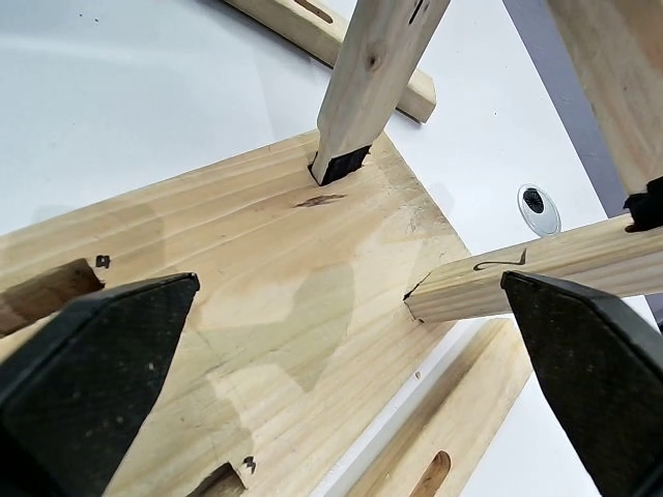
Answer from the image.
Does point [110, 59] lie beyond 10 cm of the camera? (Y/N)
Y.
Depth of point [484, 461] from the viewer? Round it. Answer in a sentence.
Point [484, 461] has a depth from the camera of 19 cm.
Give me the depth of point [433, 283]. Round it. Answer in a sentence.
The z-distance from the camera to point [433, 283] is 17 cm.
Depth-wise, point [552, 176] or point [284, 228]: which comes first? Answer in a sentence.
Between point [552, 176] and point [284, 228], the lens is nearest to point [284, 228].
